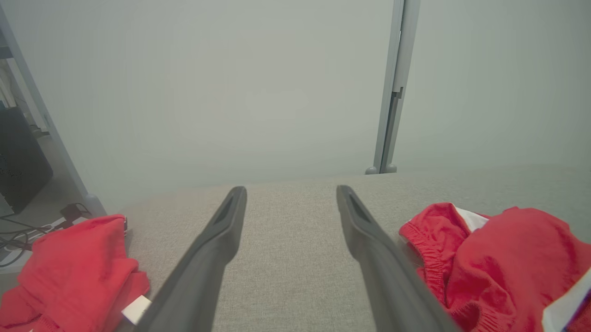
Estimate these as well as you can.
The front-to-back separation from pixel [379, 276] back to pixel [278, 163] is 683 millimeters.
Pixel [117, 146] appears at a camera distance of 653 millimeters.
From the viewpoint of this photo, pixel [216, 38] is 567 millimeters away.
